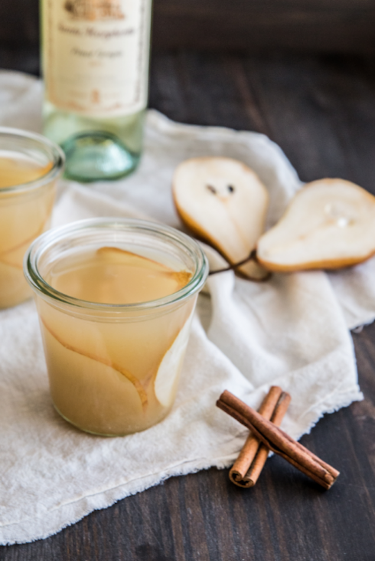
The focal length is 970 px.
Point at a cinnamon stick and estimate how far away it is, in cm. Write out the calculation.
Location: (279, 440)
Opposite edges: (219, 397), (333, 482)
Size in the image = √((333 - 219)² + (482 - 397)²) = 142 px
Actual size ≈ 6.7 cm
Depth = focal length × actual size / size in the image = 970 × 6.7 / 142 = 45.8 cm
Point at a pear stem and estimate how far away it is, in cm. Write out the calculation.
Location: (235, 264)
Opposite edges: (208, 274), (256, 253)
Size in the image = √((256 - 208)² + (274 - 253)²) = 52 px
Actual size ≈ 3.2 cm
Depth = focal length × actual size / size in the image = 970 × 3.2 / 52 = 59.7 cm
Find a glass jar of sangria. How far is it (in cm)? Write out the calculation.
Location: (114, 319)
Opposite edges: (113, 434), (116, 218)
Size in the image = √((116 - 113)² + (434 - 218)²) = 216 px
Actual size ≈ 10.3 cm
Depth = focal length × actual size / size in the image = 970 × 10.3 / 216 = 46.3 cm
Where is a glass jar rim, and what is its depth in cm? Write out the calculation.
Location: (116, 226)
Opposite edges: (23, 261), (208, 265)
Size in the image = √((208 - 23)² + (265 - 261)²) = 185 px
Actual size ≈ 8.9 cm
Depth = focal length × actual size / size in the image = 970 × 8.9 / 185 = 46.7 cm
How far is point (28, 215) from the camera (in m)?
0.54
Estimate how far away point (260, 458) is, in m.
0.46
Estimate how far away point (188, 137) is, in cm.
74.5
